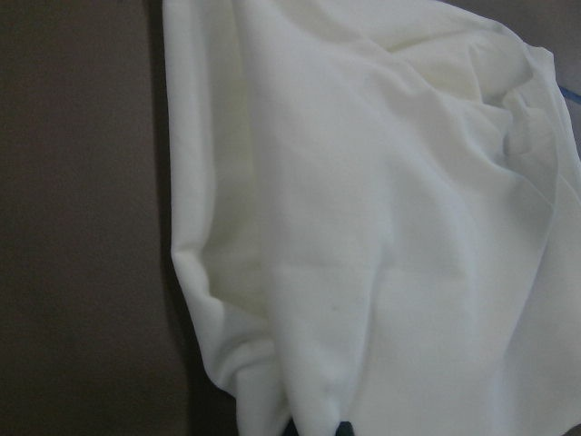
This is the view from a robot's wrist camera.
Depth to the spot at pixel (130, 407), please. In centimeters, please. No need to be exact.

~17 cm

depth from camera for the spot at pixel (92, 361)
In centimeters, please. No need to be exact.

~17 cm

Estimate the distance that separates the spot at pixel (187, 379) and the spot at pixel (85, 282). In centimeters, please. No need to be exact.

~6 cm

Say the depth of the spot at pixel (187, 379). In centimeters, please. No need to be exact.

~19 cm

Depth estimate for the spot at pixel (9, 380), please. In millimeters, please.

~154 mm

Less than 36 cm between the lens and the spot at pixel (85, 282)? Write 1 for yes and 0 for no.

1

